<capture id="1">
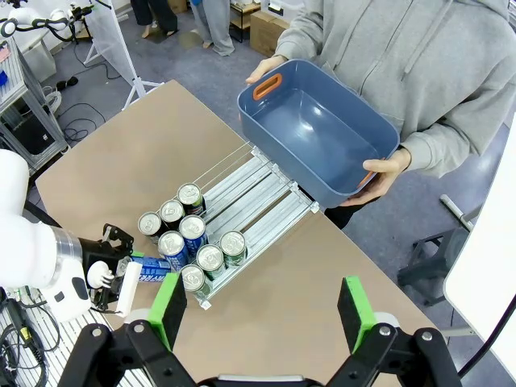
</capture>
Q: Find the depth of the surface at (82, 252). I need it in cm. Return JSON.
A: {"estimate_cm": 34.0}
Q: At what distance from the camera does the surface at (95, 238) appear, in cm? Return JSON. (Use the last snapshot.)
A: {"estimate_cm": 69.3}
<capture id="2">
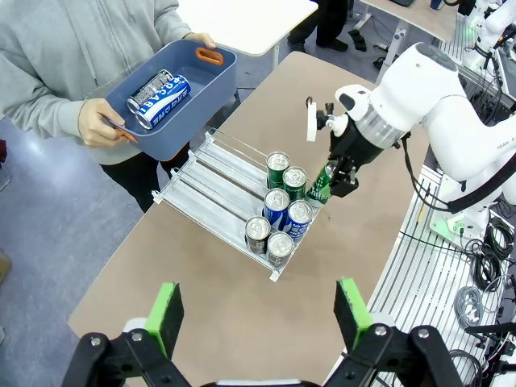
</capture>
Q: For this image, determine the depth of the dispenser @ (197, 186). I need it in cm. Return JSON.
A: {"estimate_cm": 75.4}
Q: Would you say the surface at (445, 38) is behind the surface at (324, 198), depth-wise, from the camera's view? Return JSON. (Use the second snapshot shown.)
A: {"estimate": true}
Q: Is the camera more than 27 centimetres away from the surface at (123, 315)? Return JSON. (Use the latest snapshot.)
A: {"estimate": true}
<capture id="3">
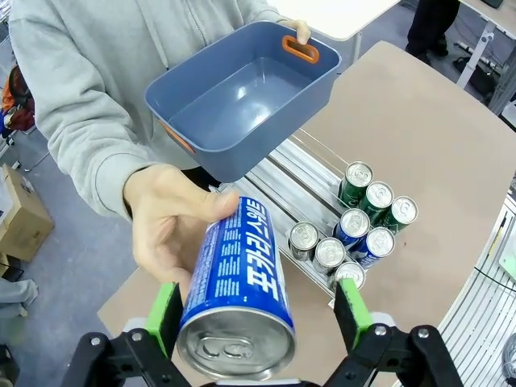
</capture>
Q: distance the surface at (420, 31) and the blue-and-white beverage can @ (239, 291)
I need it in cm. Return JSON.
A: {"estimate_cm": 221.0}
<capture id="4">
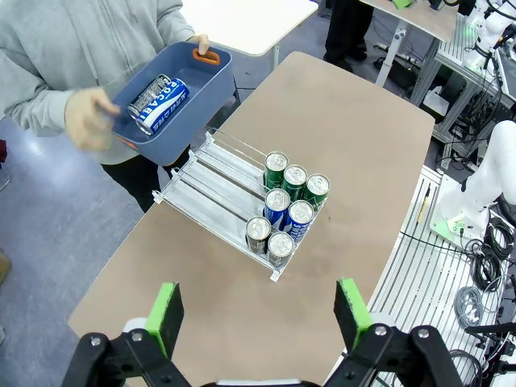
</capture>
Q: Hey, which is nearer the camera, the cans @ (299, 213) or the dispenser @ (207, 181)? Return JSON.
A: {"estimate": "cans"}
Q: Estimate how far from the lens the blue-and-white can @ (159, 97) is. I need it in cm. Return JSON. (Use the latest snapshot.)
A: {"estimate_cm": 57.8}
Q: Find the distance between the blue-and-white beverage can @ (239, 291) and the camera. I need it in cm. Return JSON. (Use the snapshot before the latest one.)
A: {"estimate_cm": 11.3}
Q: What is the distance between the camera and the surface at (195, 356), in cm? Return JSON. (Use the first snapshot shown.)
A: {"estimate_cm": 58.9}
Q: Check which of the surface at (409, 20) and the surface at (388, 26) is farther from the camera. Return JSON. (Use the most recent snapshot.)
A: {"estimate": "surface at (388, 26)"}
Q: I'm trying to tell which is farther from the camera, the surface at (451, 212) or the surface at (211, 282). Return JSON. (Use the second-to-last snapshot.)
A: {"estimate": "surface at (451, 212)"}
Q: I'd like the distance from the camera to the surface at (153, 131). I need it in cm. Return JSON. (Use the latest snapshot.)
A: {"estimate_cm": 57.5}
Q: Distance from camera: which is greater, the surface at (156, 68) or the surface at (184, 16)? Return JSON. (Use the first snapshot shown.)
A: {"estimate": "surface at (184, 16)"}
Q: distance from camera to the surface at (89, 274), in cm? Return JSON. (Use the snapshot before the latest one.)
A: {"estimate_cm": 154.5}
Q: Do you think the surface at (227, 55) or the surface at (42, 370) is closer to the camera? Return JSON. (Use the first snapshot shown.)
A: {"estimate": "surface at (42, 370)"}
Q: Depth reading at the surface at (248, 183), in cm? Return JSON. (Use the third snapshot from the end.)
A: {"estimate_cm": 76.0}
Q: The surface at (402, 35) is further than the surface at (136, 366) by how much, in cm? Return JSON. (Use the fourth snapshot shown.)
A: {"estimate_cm": 131.1}
